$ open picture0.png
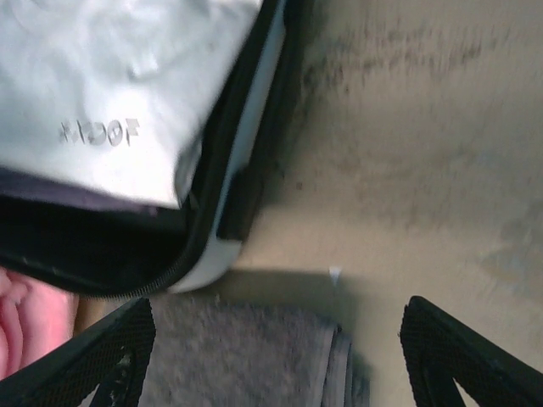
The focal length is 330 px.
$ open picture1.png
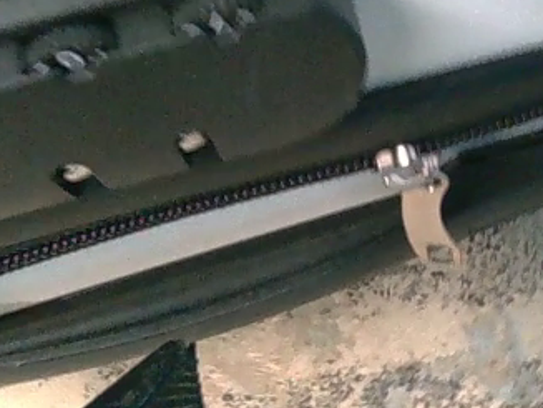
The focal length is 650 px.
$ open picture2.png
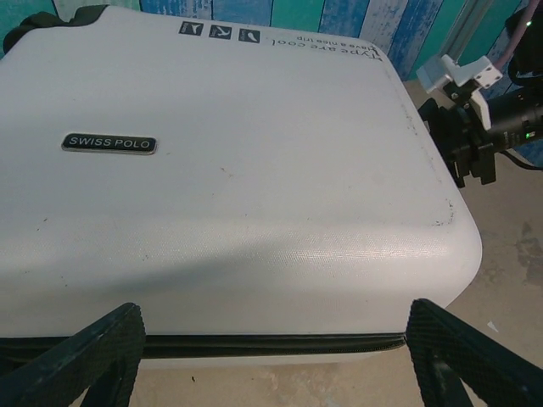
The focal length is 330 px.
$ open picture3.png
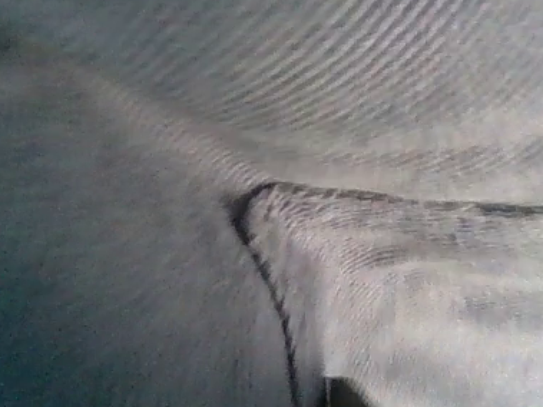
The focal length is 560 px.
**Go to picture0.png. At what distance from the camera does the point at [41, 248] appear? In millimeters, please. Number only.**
234

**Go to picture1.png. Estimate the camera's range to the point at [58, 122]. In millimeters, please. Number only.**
79

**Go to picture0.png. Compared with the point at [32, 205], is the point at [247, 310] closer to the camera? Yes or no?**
Yes.

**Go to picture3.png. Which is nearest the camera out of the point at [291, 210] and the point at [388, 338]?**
point at [291, 210]

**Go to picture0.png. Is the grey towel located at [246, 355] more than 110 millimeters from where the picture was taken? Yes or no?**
Yes.

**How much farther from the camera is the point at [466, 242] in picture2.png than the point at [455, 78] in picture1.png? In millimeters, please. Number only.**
90

